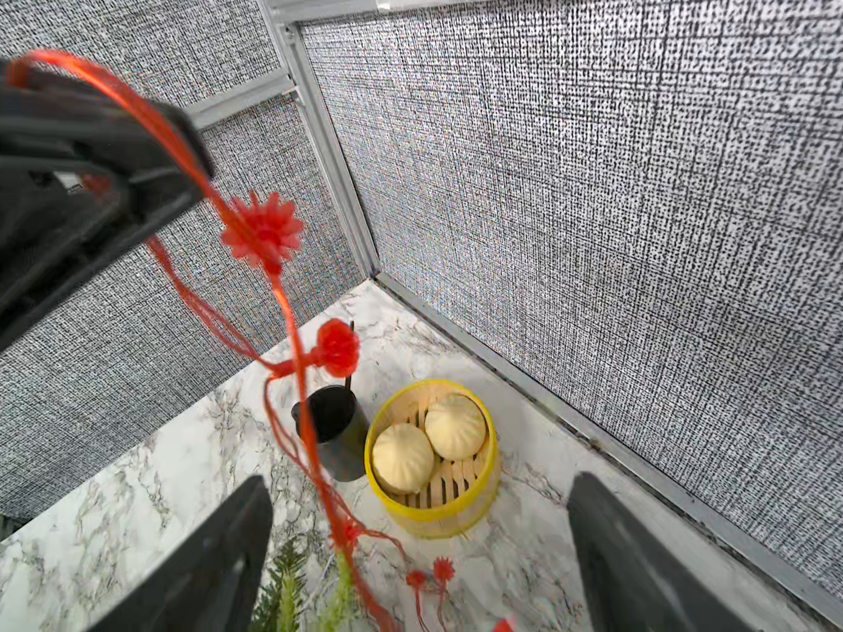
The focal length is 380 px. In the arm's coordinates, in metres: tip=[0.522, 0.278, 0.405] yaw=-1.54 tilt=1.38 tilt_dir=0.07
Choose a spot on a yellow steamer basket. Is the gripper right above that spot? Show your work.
Yellow steamer basket: at (431, 516)
Spot straight below the gripper: below the picture
Error right in the picture ~ -0.055 m
Error up in the picture ~ 0.138 m
Picture right, in the arm's axes = (cos(yaw), sin(yaw)) = (cos(-1.54), sin(-1.54)) = (0.031, -1.000)
Picture up, in the arm's axes = (-sin(yaw), cos(yaw)) = (1.000, 0.031)
Move = error right * picture right + error up * picture up = -0.055 * (0.031, -1.000) + 0.138 * (1.000, 0.031) = (0.136, 0.059) m
Goal = tip + move = (0.522, 0.278) + (0.136, 0.059) = (0.658, 0.337) m
Length of the move = sqrt(0.136**2 + 0.059**2) = 0.148 m
Lined up (within 0.02 m)? 0.148 >= 0.02, so no
